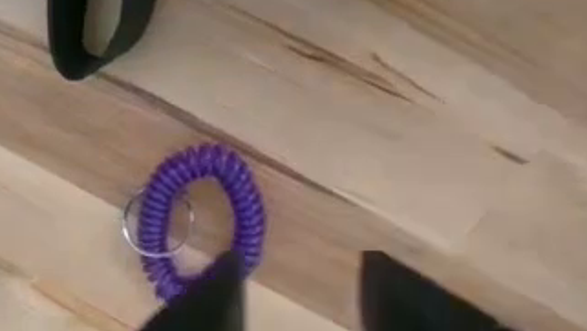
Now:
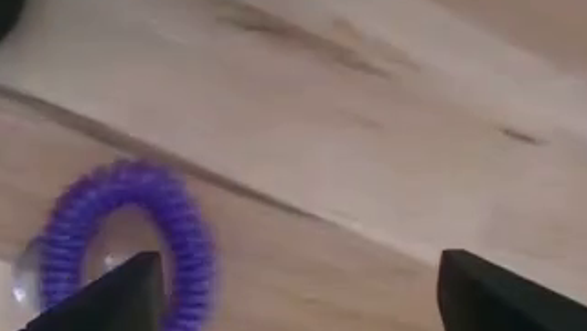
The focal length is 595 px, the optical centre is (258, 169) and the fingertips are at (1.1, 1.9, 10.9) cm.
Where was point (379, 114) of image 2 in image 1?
[399, 128]
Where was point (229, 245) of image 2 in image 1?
[277, 211]
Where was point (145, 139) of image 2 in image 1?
[223, 129]
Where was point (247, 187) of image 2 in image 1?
[294, 171]
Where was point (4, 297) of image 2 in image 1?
[114, 232]
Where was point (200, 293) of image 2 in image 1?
[253, 246]
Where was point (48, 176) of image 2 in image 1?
[151, 148]
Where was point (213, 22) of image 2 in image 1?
[281, 50]
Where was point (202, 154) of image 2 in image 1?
[263, 143]
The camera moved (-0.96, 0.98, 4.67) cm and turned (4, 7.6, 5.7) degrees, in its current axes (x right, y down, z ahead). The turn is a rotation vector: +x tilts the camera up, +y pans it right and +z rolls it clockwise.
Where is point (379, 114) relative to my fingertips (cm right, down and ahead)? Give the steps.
In image 1: (399, 128)
Lens distortion: small
Without the rotation = (399, 128) rotated by (-4, -7.6, -5.7) degrees = (315, 160)
Shift in x = 315 - 379 = -64 px
Pixels from centre = 315 - 258 = 57 px
Depth = (focal length · move right - pixels from centre · move ahead) / shift = (595 · (-0.96) - 57 · 4.67) / (-64) = (-571.2 - 266.19) / (-64) = -837.39 / (-64) = 13.1 cm
Right of the camera = (x - centre x) · depth / focal length = (379 - 258) · 13.1 / 595 = 2.7 cm
Down from the camera = (y - centre y) · depth / focal length = (114 - 169) · 13.1 / 595 = -1.2 cm
From the fingertips = (right, down, depth) - fingertips = (2.7, -1.2, 13.1) - (1.1, 1.9, 10.9) = (1.6, -3.1, 2.2) cm
Between the fingers? no
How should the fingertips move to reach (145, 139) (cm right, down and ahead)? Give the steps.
In image 1: (223, 129)
Lens distortion: small
Without the rotation = (223, 129) rotated by (-4, -7.6, -5.7) degrees = (141, 178)
Shift in y = 178 - 139 = 39 px
Pixels from centre = 178 - 169 = 9 px
Depth = (focal length · move down - pixels from centre · move ahead) / shift = (595 · 0.98 - 9 · 4.67) / 39 = (583.1 - 42.03) / 39 = 541.07 / 39 = 13.9 cm
Right of the camera = (x - centre x) · depth / focal length = (145 - 258) · 13.9 / 595 = -2.6 cm
Down from the camera = (y - centre y) · depth / focal length = (139 - 169) · 13.9 / 595 = -0.7 cm
From the fingertips = (right, down, depth) - fingertips = (-2.6, -0.7, 13.9) - (1.1, 1.9, 10.9) = (-3.7, -2.6, 3.0) cm
Between the fingers? no
